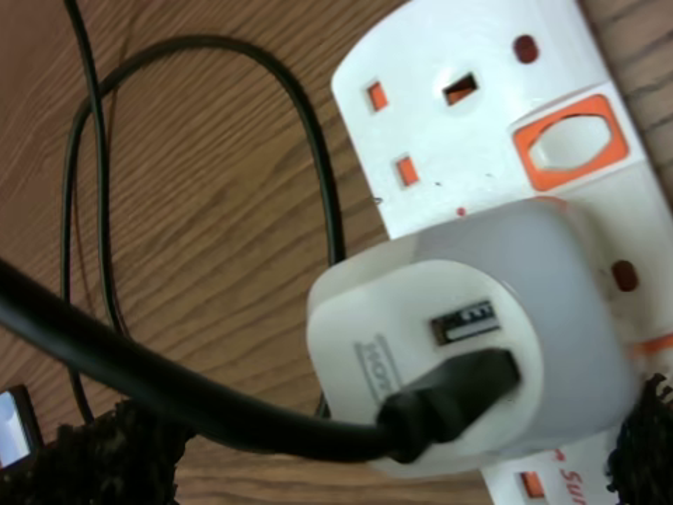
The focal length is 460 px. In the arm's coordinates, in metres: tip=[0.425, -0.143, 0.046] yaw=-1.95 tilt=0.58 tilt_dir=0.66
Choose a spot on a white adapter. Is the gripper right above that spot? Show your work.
White adapter: pixel (483, 282)
Spot straight below the gripper: (492, 340)
Gap right in the picture ≈ 0.017 m
Gap up in the picture ≈ 0.032 m
Picture right, in the arm's axes = (cos(yaw), sin(yaw)) = (cos(-1.95), sin(-1.95)) = (-0.370, -0.929)
Picture up, in the arm's axes = (-sin(yaw), cos(yaw)) = (0.929, -0.370)
Move = gap right * picture right + gap up * picture up = 0.017 * (-0.370, -0.929) + 0.032 * (0.929, -0.370) = (0.023, -0.028) m
Goal = tip + move = (0.425, -0.143) + (0.023, -0.028) = (0.448, -0.171) m
Distance to move = sqrt(0.023^2 + (-0.028)^2) = 0.036 m
Lined up (within 0.02 m)? 0.036 >= 0.02, so no
